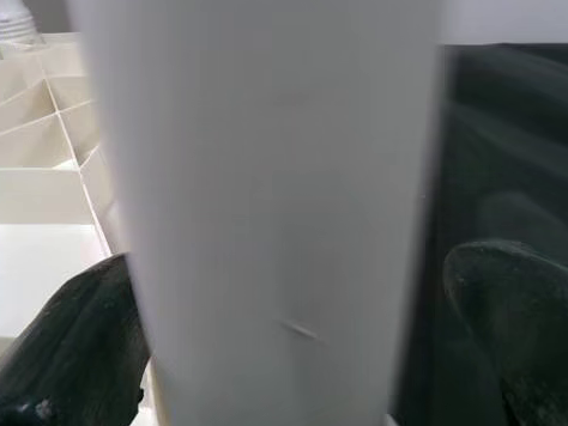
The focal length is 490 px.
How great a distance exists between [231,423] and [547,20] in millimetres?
431

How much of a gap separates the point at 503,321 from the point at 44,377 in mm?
67

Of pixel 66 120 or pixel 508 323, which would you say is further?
pixel 66 120

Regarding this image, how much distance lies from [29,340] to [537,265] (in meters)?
0.08

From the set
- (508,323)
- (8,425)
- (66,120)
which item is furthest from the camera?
(66,120)

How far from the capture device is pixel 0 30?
42.4 centimetres

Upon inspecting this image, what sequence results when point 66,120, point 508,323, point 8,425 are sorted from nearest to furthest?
point 8,425, point 508,323, point 66,120

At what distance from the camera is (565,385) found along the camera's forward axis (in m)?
0.07

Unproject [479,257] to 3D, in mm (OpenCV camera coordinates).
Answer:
(35, 8, 86)

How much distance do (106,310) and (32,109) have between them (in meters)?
0.31

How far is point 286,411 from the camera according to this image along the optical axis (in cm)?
6.5

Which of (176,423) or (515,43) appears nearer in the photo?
(176,423)

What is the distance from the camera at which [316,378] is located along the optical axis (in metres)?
0.06

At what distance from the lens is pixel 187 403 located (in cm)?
7.1

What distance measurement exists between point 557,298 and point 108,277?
0.07 metres

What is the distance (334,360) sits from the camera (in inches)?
2.48

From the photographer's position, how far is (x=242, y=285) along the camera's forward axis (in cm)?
5.7

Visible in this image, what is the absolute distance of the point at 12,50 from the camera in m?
0.41

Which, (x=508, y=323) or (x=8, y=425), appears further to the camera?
(x=508, y=323)

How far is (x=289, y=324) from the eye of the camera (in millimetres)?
58

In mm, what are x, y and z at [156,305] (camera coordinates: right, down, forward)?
(-18, 13, 67)

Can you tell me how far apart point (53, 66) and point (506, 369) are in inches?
16.96

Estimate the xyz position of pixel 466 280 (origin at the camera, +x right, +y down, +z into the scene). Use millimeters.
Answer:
(33, 12, 88)
